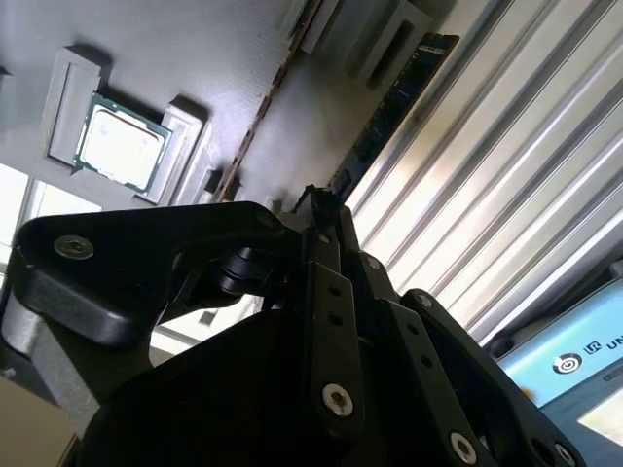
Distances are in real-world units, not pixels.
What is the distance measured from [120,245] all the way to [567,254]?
25.6 centimetres

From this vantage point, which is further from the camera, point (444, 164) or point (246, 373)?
point (444, 164)

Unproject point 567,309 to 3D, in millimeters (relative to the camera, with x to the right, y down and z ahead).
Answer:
(159, 48, 236)

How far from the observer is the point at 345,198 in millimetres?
153

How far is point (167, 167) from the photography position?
189 mm

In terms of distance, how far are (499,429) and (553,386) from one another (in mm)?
213

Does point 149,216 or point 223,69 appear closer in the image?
point 149,216

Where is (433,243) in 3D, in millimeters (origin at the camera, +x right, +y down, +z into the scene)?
(74, 7, 232)

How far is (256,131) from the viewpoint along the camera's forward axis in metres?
0.191

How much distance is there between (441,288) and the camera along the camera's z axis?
249 mm

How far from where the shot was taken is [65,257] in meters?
0.069

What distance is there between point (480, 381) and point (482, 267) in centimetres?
16.6

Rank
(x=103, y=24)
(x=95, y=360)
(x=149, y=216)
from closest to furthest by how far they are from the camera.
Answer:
(x=95, y=360), (x=149, y=216), (x=103, y=24)

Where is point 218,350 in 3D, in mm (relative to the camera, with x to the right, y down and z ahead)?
(-18, 23, 73)

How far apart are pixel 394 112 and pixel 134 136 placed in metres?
0.119

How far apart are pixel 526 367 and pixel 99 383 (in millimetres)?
256

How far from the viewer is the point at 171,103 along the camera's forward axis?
0.580 feet

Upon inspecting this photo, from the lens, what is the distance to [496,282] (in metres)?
0.248

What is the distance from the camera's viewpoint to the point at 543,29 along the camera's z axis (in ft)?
0.582

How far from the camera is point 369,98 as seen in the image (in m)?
0.186

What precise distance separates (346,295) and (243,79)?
12.8 centimetres

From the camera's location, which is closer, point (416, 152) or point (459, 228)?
point (416, 152)

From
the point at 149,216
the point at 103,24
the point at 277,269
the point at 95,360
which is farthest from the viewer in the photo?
the point at 103,24
